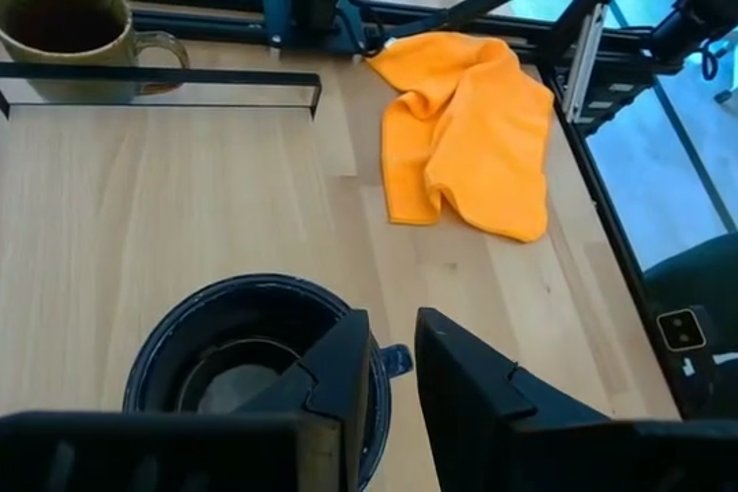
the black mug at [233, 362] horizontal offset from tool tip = left 0.084 meters
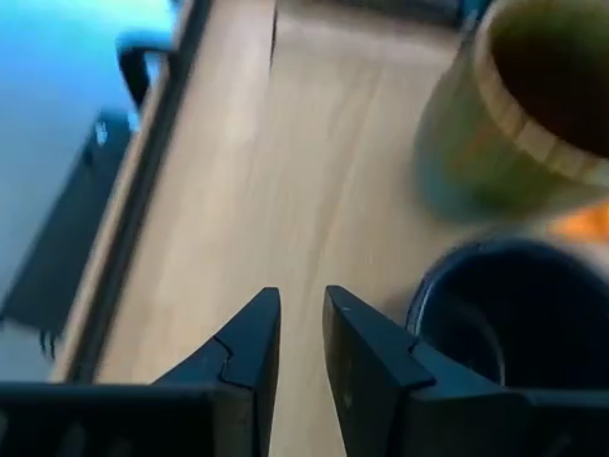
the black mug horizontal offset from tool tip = right 0.126 meters
